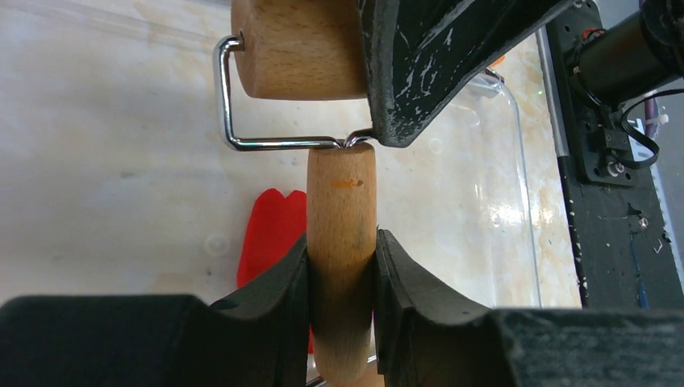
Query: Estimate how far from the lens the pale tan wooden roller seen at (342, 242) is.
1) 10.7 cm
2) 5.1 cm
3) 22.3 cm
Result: 1
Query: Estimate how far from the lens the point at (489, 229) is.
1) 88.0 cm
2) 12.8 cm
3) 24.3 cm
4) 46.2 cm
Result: 3
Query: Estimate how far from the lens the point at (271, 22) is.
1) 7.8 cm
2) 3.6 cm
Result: 1
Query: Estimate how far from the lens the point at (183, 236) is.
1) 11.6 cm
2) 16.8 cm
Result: 2
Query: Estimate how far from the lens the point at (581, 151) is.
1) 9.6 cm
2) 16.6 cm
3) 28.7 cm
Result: 3
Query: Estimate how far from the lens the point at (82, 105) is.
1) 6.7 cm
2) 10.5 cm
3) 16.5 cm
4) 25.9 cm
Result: 3
